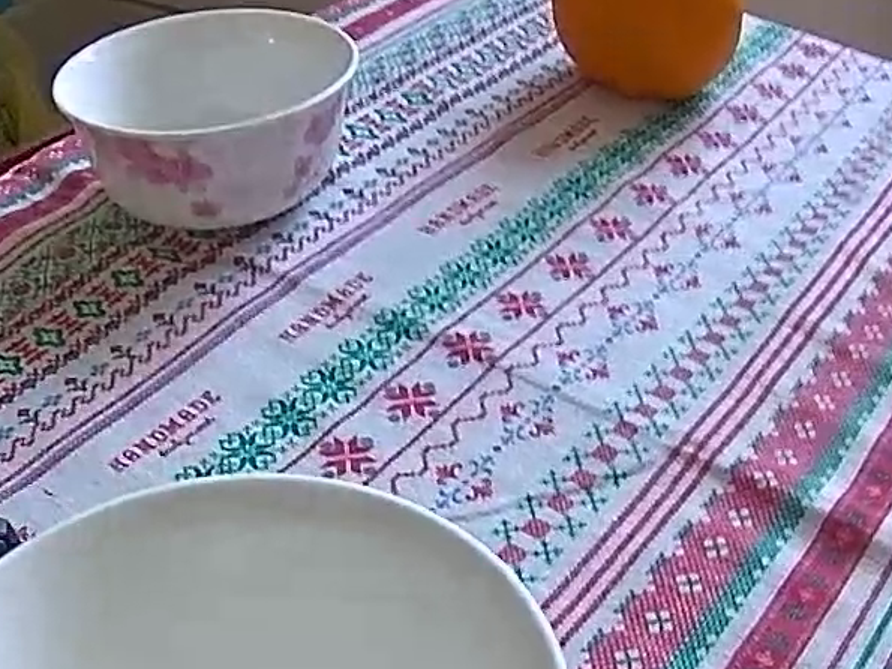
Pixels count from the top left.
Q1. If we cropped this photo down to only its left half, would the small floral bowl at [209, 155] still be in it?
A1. Yes.

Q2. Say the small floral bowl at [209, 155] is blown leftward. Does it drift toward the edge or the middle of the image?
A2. The edge.

